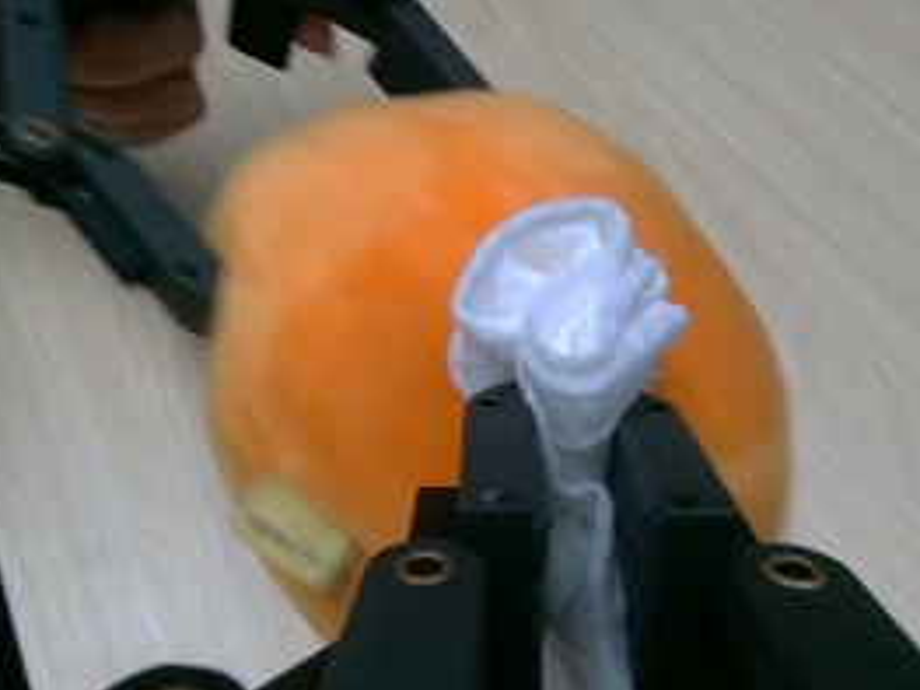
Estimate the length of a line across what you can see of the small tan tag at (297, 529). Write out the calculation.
True size ≈ 1.0 cm
Endpoints: (270, 562), (313, 511)
Apparent size = sqrt((313 - 270)^2 + (562 - 511)^2) = 67 px
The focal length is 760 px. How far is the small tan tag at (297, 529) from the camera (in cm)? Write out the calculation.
Depth = focal length * true size / apparent size = 760 * 1.0 / 67 = 11.3 cm
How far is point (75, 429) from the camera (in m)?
0.23
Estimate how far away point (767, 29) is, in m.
0.35
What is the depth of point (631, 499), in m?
0.08
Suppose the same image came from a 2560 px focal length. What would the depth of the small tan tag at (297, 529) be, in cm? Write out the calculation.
Depth = focal length * true size / apparent size = 2560 * 1.0 / 67 = 38.2 cm
